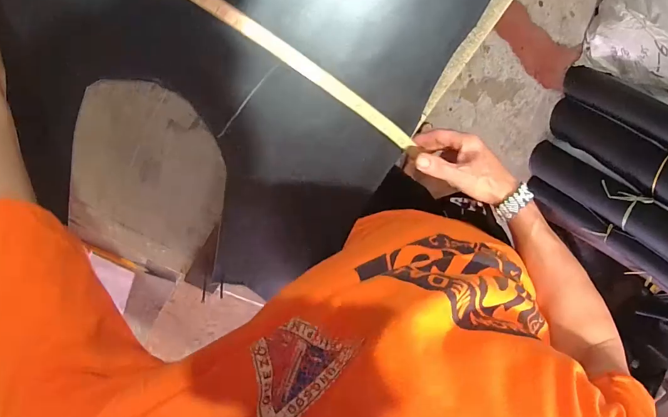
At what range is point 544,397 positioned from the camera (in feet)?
0.63

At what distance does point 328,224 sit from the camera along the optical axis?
500mm

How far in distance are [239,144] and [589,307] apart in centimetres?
43.7

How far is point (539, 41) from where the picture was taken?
132.0 cm

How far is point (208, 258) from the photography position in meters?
0.49

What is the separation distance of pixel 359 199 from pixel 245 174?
147 millimetres

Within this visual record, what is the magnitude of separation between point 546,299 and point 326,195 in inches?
11.64

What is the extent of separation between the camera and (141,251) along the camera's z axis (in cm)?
47.2

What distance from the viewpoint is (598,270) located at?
1.85 metres

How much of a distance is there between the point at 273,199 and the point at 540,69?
142.9 centimetres

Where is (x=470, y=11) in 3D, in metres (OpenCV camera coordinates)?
(0.160, -0.227, 0.385)

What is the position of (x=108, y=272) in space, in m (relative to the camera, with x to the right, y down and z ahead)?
(-0.335, 0.104, 0.499)

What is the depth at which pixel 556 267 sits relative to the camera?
1.243 ft

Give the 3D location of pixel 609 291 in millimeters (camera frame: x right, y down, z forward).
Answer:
(1800, 608, 2032)

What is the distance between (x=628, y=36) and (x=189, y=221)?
1.57 meters

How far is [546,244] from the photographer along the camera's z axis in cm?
38.8

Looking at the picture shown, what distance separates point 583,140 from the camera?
1441 millimetres
